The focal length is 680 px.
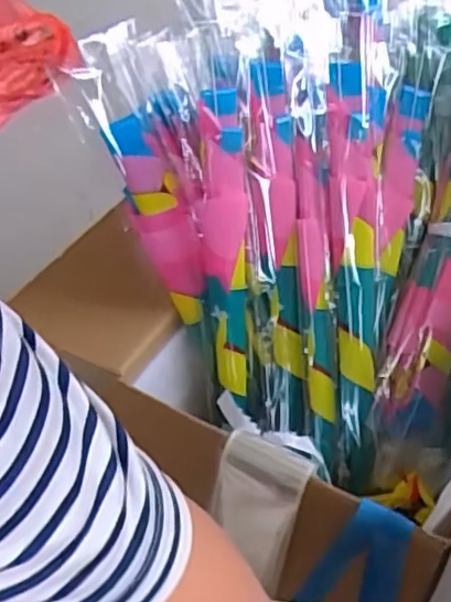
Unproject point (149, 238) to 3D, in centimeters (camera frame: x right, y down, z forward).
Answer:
(-8.4, -6.9, 78.0)

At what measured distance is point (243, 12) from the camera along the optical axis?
0.834m

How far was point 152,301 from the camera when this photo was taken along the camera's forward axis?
829 millimetres

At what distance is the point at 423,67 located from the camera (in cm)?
89.3

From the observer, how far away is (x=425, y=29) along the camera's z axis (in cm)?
89.8

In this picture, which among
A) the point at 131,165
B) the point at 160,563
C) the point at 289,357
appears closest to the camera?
the point at 160,563

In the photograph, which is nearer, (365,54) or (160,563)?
(160,563)

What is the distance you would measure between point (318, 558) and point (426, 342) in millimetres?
347

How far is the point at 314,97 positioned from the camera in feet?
2.688

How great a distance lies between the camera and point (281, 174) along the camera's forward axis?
816 millimetres

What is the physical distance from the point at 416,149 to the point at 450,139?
5.8cm

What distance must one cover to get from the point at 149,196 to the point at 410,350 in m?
0.390

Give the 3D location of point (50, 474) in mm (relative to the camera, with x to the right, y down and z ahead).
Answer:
(-54, 54, 210)

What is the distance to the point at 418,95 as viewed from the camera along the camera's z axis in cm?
88.7

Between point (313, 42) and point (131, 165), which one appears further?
point (313, 42)

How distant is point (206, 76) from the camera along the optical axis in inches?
32.47

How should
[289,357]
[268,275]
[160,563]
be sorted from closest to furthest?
[160,563]
[268,275]
[289,357]

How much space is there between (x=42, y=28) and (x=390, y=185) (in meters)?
1.265

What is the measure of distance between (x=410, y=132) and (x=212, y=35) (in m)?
0.274

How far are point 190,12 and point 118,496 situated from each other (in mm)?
710

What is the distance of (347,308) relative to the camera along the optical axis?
0.835 meters

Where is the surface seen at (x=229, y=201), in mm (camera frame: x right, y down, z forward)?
(6, -110, 769)

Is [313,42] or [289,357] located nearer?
[313,42]
